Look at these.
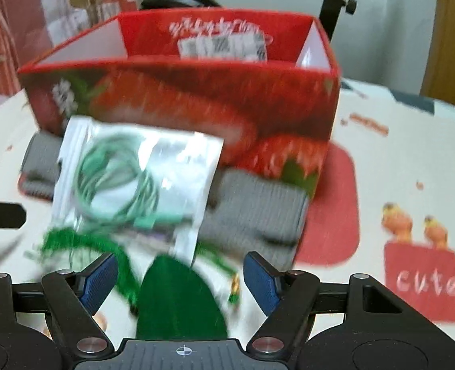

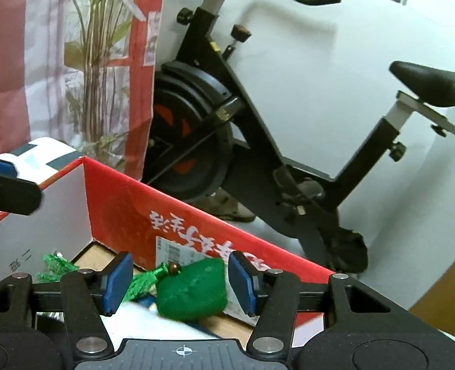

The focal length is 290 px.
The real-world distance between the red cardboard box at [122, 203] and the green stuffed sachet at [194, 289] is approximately 11.3 cm.
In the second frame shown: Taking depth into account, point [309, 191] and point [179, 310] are 49.7 cm apart.
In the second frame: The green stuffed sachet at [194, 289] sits 24.6 cm from the camera.
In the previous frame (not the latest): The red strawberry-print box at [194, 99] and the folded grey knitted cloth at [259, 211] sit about 10.0 cm from each other.
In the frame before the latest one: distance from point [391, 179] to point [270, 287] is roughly 26.8 cm
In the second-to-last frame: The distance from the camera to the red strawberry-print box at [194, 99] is 22.7 cm.
